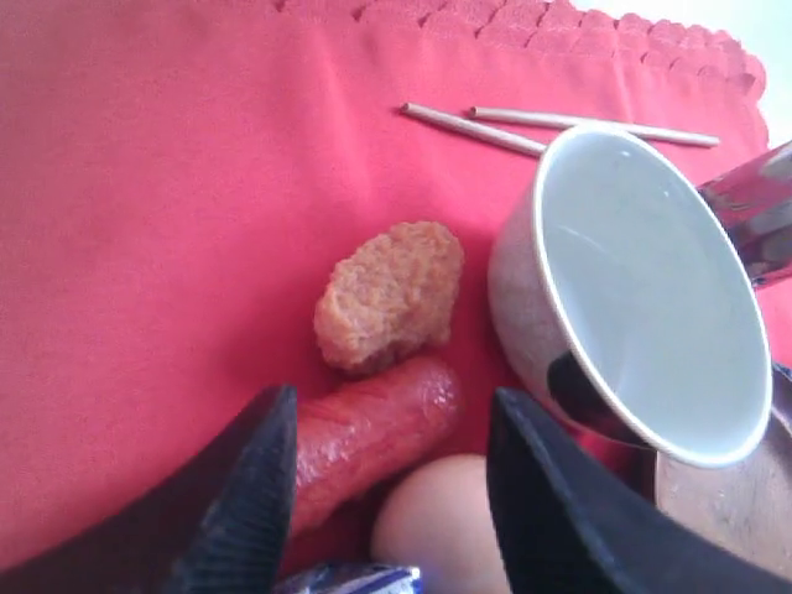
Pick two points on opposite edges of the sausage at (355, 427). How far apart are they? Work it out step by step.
Actual span ≈ 2.8 cm
Endpoints: (332, 391), (388, 477)
Span in the image = √((388 − 332)² + (477 − 391)²) = 103 px
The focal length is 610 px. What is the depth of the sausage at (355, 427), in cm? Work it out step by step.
Depth = focal length × actual span / span in the image = 610 × 2.8 / 103 = 16.6 cm
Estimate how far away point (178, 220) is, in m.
0.18
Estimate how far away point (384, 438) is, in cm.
16.3
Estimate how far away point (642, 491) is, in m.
0.24
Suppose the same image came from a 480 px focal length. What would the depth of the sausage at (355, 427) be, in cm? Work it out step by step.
Depth = focal length × actual span / span in the image = 480 × 2.8 / 103 = 13.0 cm
